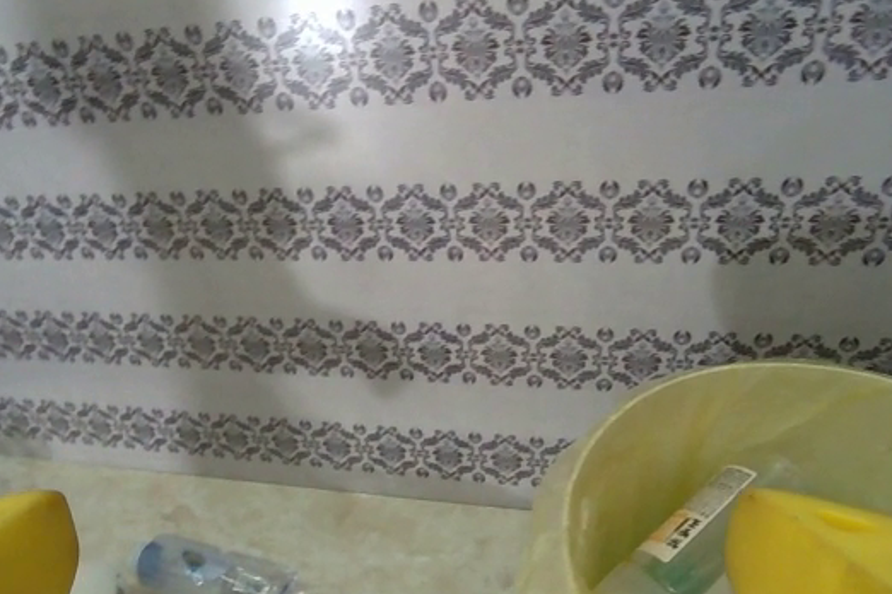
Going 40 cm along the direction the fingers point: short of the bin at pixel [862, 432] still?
no
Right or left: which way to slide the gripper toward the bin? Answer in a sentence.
In this image, the bin sits on the gripper's right.
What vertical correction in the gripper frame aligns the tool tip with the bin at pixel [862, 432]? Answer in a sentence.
The up/down offset of the bin at pixel [862, 432] from the tool axis, in gripper coordinates, is 19.1 cm down.
